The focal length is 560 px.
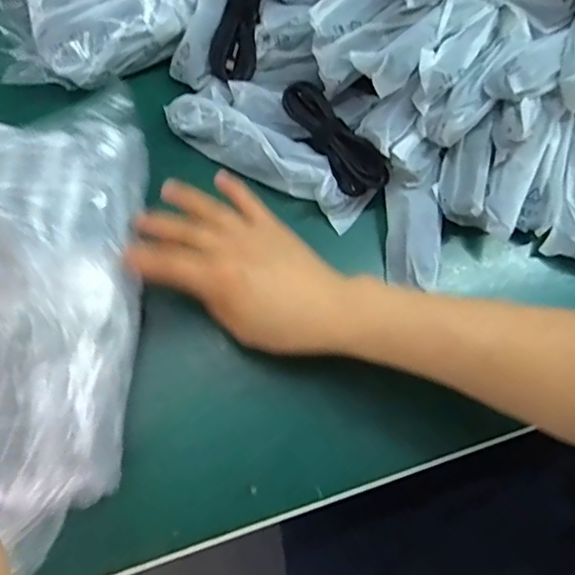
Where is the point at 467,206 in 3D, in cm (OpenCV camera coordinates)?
(13.7, -6.2, 42.8)

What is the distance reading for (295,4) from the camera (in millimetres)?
440

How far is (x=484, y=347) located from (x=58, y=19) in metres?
0.415

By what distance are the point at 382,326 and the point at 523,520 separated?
21.7 centimetres

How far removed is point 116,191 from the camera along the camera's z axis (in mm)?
399

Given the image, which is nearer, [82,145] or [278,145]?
[82,145]

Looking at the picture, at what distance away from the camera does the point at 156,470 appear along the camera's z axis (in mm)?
396

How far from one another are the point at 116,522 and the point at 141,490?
0.077 feet

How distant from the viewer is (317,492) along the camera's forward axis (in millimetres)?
399

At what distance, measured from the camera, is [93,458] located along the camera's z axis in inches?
13.71

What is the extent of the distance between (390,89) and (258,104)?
108 millimetres

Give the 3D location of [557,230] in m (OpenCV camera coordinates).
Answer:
(0.213, -0.045, 0.448)

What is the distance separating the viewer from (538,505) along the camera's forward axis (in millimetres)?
447

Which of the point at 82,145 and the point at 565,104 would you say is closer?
the point at 82,145

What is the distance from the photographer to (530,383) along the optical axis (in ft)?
1.122

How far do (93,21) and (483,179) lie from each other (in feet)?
1.112

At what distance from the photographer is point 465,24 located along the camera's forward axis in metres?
0.433

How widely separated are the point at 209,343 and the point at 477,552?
0.873 feet

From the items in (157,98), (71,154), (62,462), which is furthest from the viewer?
(157,98)

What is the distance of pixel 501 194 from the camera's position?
0.442 metres

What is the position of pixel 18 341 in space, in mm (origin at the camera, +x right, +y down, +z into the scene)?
(-166, 33, 346)

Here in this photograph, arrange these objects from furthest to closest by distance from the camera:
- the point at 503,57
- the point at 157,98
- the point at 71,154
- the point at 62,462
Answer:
the point at 157,98 → the point at 503,57 → the point at 71,154 → the point at 62,462
